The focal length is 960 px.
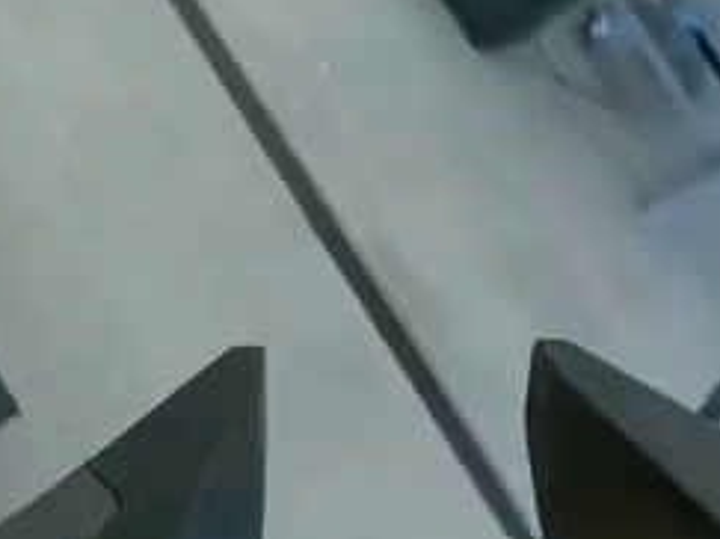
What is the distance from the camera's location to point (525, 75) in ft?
9.142

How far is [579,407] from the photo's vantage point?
91 mm

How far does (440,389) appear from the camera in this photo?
2.021 m

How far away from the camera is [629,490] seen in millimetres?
81

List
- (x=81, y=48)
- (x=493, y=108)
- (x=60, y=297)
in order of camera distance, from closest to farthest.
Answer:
(x=60, y=297)
(x=81, y=48)
(x=493, y=108)

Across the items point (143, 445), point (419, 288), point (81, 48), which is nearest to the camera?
point (143, 445)

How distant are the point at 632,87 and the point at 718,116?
1.234 feet

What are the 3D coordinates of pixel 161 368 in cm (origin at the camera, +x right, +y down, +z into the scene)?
(-33.9, 16.6, 161.6)

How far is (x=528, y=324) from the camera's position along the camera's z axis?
2.304 m

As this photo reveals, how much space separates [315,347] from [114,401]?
0.447m

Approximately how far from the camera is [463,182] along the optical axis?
238.4 cm

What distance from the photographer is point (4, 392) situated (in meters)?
0.829

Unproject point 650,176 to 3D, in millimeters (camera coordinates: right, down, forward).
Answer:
(890, -292, 3001)

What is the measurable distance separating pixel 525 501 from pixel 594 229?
91.1 centimetres

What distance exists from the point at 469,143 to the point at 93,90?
1.044 meters

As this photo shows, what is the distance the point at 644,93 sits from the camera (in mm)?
3165

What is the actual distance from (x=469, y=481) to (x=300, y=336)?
1.523ft

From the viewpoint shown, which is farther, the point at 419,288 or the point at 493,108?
the point at 493,108

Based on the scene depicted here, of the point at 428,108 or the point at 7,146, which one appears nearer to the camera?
the point at 7,146

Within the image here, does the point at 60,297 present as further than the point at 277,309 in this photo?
No

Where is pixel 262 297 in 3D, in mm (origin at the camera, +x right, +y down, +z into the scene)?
(-189, 51, 1822)

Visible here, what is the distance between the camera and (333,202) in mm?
2052
